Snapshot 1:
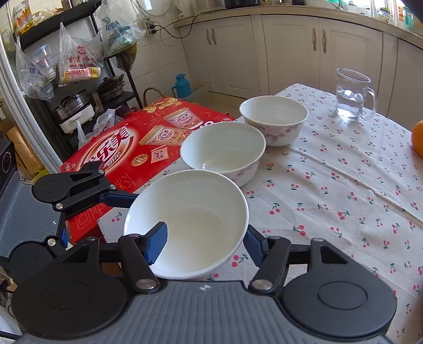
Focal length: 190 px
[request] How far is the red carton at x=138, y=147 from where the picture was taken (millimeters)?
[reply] 438 millimeters
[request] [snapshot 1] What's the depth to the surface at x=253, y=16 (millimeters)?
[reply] 899 millimeters
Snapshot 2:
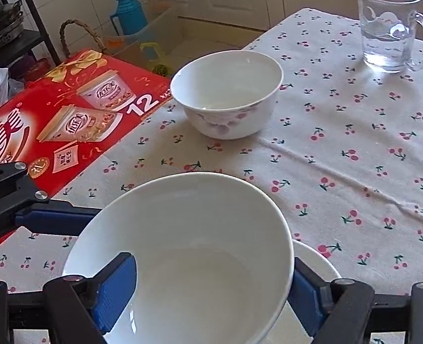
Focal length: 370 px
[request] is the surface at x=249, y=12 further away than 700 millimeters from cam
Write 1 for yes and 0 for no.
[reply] 1
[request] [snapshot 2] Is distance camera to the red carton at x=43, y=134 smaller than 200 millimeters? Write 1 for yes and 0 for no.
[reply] 0
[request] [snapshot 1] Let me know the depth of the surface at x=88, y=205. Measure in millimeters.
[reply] 165 millimeters
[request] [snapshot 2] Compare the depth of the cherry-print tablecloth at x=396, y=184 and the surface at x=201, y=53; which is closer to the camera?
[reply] the cherry-print tablecloth at x=396, y=184
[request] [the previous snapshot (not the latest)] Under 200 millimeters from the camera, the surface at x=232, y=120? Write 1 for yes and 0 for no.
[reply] 0
